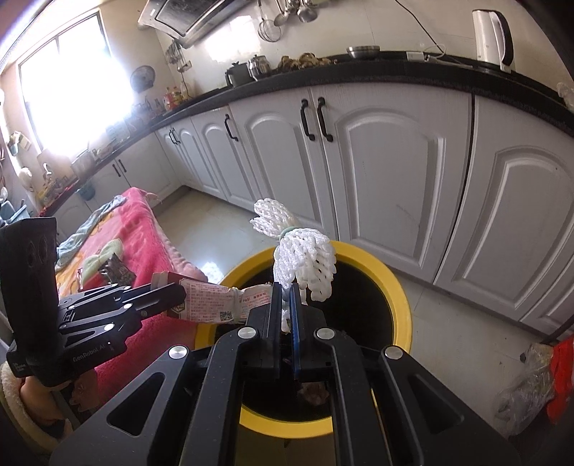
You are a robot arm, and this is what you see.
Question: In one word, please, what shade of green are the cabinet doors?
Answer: White

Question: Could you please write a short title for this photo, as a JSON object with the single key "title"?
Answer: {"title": "Gripper Above a Round Container in a Kitchen"}

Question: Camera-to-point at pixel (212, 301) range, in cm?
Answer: 18.3 cm

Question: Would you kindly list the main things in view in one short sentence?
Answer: The photo shows a black gripper, a crumpled white patterned item, a round yellow-rimmed container, a pink cloth, kitchen cabinets and a dark countertop.

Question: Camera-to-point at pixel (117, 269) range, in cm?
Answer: 29.3 cm

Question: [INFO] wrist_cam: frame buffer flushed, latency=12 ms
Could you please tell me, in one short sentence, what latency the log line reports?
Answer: The log line reports a latency of 12 ms.

